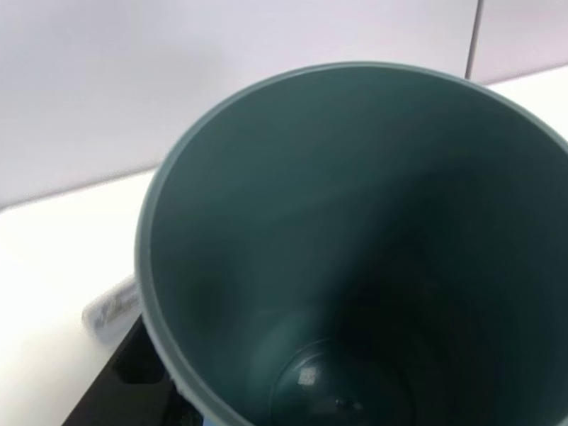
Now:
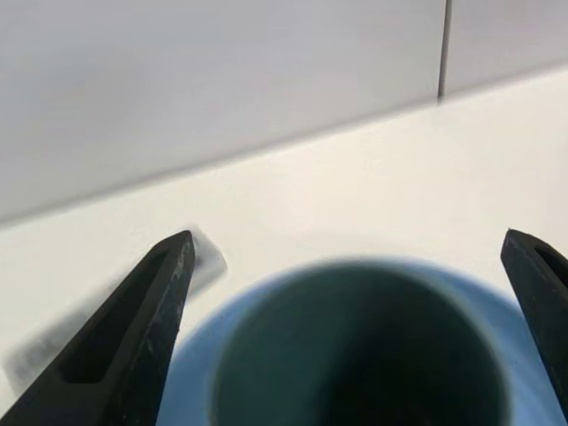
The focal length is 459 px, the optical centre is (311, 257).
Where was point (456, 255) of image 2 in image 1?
hidden
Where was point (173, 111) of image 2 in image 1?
[221, 97]
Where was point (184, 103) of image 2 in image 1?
[232, 90]
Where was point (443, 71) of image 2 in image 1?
[471, 62]
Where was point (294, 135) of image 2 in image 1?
hidden
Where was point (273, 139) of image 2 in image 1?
hidden
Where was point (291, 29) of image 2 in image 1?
[332, 26]
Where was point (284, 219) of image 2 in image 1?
hidden
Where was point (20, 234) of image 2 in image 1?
[82, 200]
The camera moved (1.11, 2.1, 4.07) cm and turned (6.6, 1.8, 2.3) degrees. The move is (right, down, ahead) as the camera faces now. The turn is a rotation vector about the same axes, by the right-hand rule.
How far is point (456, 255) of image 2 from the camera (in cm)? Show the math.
Match in image 1: hidden, so can't triangulate
Depth by eye ≈ 26.3 cm
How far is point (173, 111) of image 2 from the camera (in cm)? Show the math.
Match in image 1: (221, 97)
Lens distortion: small
Without the rotation = (221, 97) rotated by (-6.6, -1.8, -2.3) degrees = (204, 157)
Parallax in y = 157 - 111 = 46 px
Pixels from centre = 157 - 257 = -100 px
Depth = (focal length × move down - pixels from centre × move ahead) / parallax = (459 × 2.1 - (-100) × 4.07) / 46 = (963.9 - (-407)) / 46 = 1370.9 / 46 = 29.8 cm
